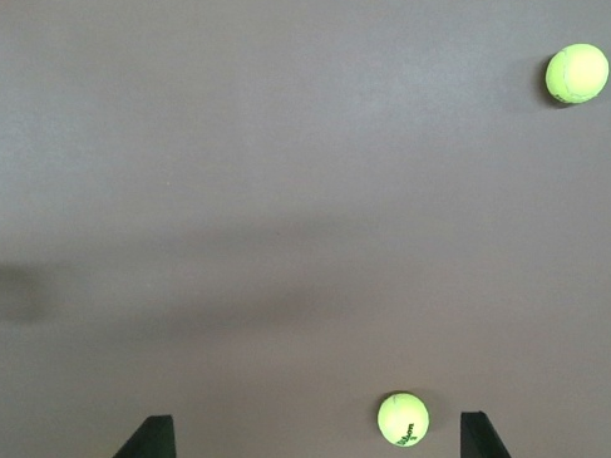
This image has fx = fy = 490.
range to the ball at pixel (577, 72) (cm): 54
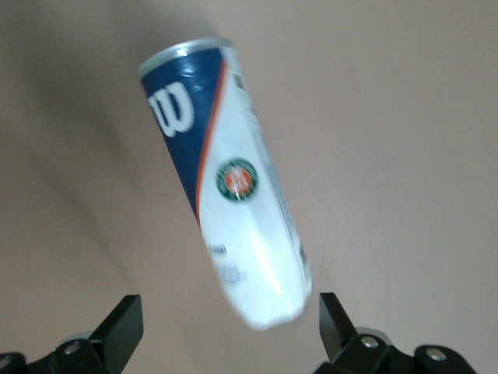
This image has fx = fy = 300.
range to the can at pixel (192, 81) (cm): 18
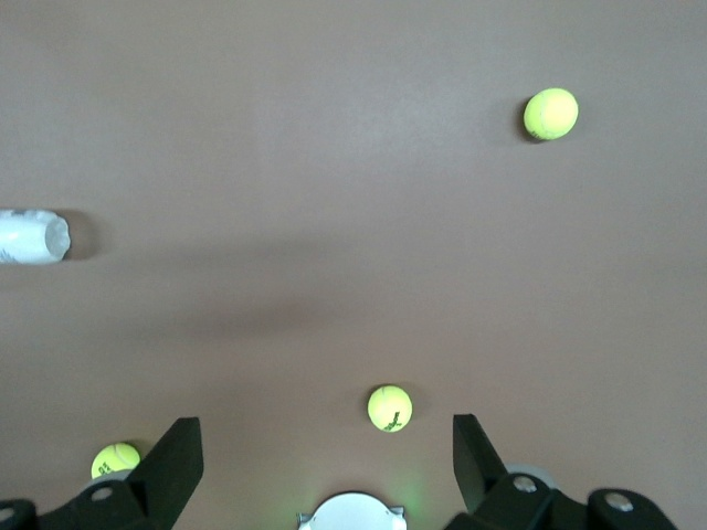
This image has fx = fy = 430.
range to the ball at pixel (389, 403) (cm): 64
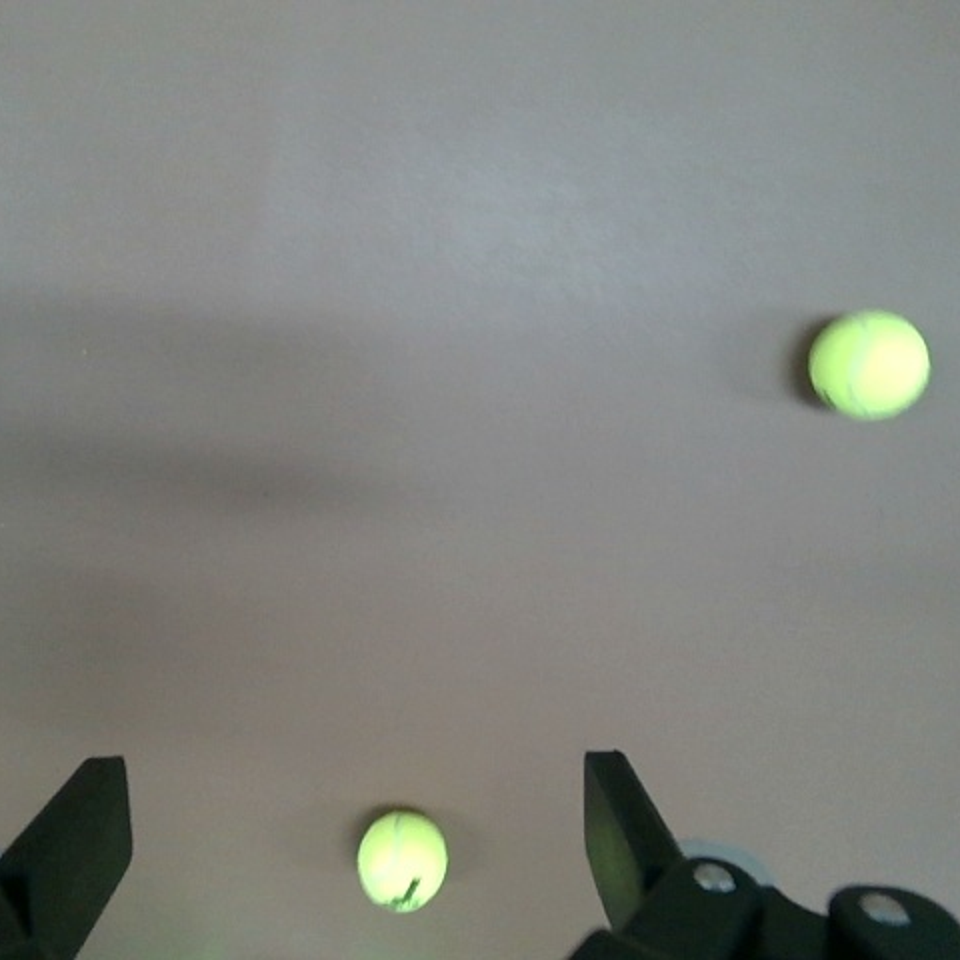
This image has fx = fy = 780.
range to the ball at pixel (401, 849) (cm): 57
